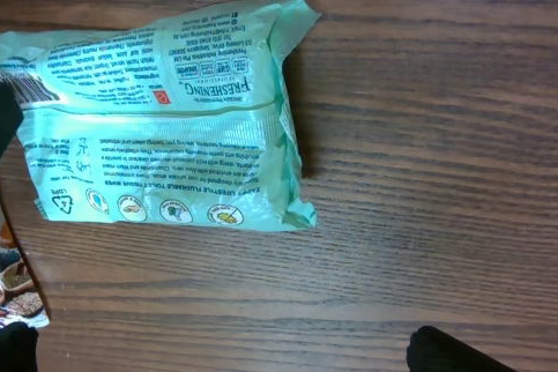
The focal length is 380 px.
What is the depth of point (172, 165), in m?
0.129
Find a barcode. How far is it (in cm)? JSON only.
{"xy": [28, 86], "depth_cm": 13.7}
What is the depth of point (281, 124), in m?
0.110
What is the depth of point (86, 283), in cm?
20.8
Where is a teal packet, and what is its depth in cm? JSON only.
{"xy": [158, 134], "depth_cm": 12.7}
